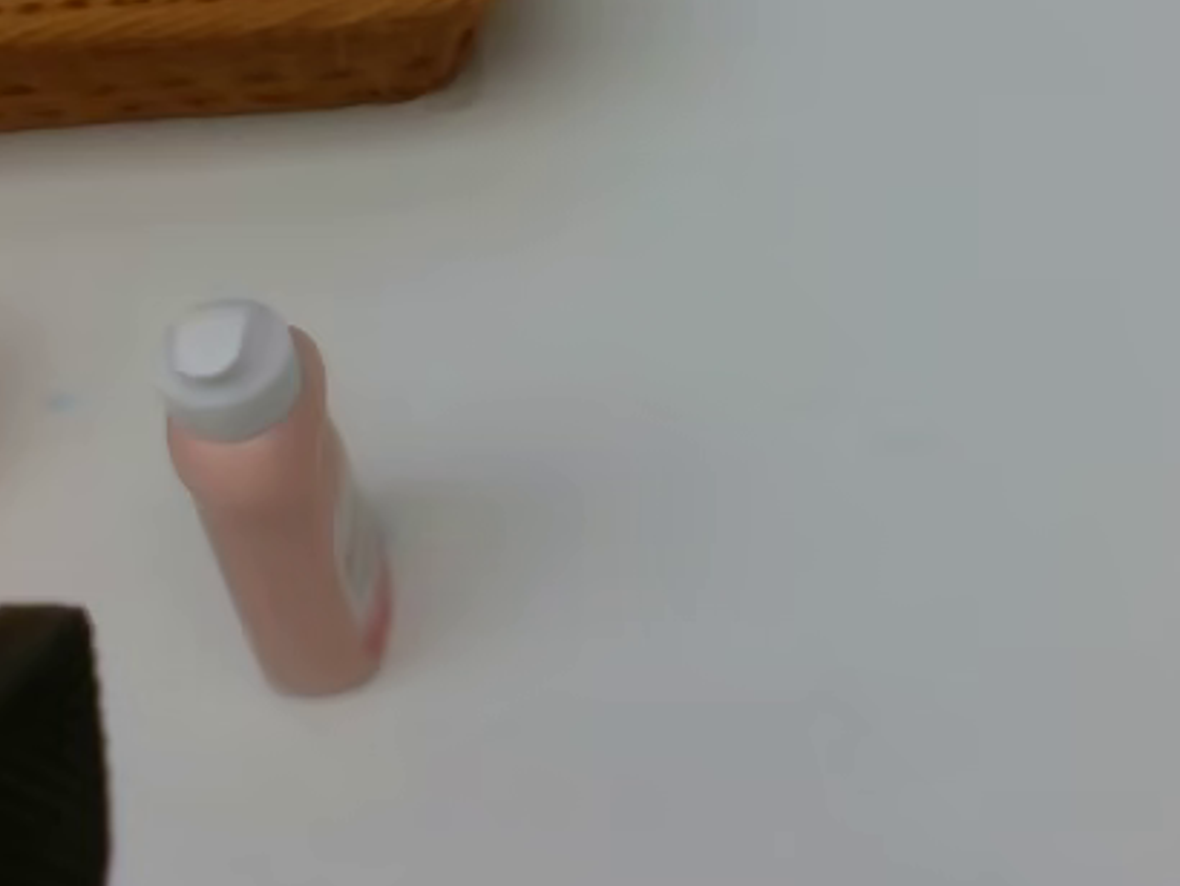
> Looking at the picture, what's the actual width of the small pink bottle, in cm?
3.4
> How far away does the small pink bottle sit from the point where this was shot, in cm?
35.0
